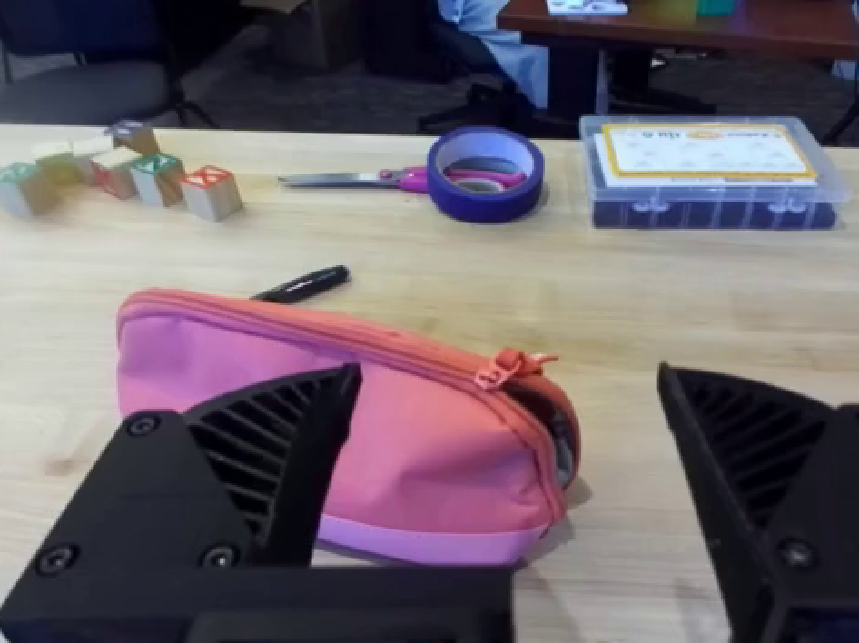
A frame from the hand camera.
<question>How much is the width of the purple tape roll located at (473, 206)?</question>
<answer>It measures about 0.090 meters.</answer>
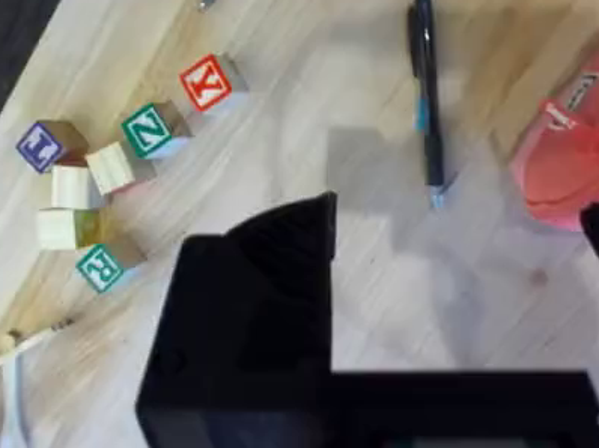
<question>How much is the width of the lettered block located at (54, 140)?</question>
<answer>It measures about 0.041 meters.</answer>
